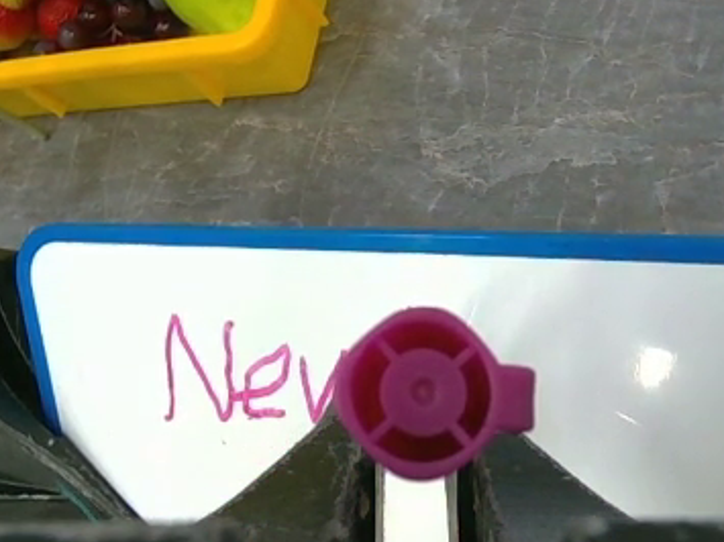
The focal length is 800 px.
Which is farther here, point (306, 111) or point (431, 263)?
point (306, 111)

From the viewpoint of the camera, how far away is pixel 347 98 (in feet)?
1.408

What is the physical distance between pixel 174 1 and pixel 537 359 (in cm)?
33.8

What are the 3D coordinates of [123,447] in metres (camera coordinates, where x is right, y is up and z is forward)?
(-0.080, -0.060, 0.276)

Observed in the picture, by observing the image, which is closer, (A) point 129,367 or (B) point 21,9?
(A) point 129,367

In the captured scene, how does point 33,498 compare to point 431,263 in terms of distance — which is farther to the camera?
point 33,498

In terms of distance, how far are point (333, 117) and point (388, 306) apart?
0.771ft

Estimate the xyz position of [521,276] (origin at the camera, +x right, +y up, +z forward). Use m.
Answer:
(0.039, -0.001, 0.193)

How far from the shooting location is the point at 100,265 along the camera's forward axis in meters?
0.259

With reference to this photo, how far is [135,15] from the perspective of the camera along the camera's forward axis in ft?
1.584

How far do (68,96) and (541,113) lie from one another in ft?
0.956

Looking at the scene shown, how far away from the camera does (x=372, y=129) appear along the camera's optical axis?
1.358ft

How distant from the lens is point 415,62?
1.367 ft

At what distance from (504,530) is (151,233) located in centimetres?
19.2

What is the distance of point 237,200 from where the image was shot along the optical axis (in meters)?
0.438

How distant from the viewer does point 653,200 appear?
33.2 centimetres

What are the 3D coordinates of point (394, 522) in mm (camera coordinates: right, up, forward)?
(10, -73, 231)

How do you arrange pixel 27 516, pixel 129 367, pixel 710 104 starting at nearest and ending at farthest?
pixel 129 367, pixel 27 516, pixel 710 104

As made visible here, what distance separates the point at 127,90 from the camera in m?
0.474

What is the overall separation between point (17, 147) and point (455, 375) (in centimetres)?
53.1

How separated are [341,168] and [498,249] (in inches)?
9.03

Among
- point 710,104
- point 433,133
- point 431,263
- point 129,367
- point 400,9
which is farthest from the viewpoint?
point 400,9

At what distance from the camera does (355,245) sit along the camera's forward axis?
21.3 centimetres
